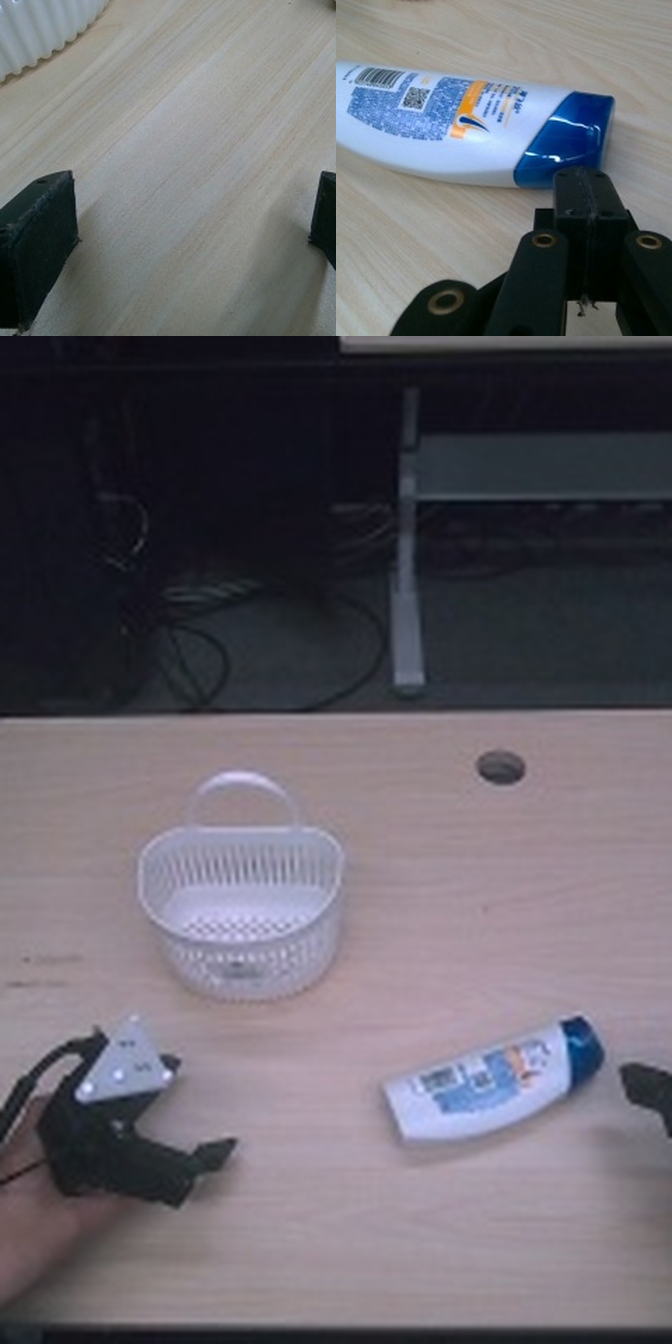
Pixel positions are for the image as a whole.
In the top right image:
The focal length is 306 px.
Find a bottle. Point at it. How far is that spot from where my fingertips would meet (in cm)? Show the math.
Where the fingertips would meet: pixel (572, 185), depth ≈ 11.2 cm
Bottle: pixel (434, 119), depth ≈ 14.7 cm
Forward = object depth - fingertip depth = 14.7 - 11.2 = 3.5 cm
Right of the fingertips ≈ -6.4 cm
Down from the fingertips ≈ -3.0 cm
Total distance = sqrt(forward^2 + right^2 + down^2) = sqrt(3.5^2 + (-6.4)^2 + (-3.0)^2) = 7.9 cm
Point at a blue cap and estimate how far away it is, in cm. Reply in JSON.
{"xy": [567, 140], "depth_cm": 13.5}
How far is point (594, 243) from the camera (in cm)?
7.6
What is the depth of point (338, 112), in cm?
15.7
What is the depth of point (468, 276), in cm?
14.1
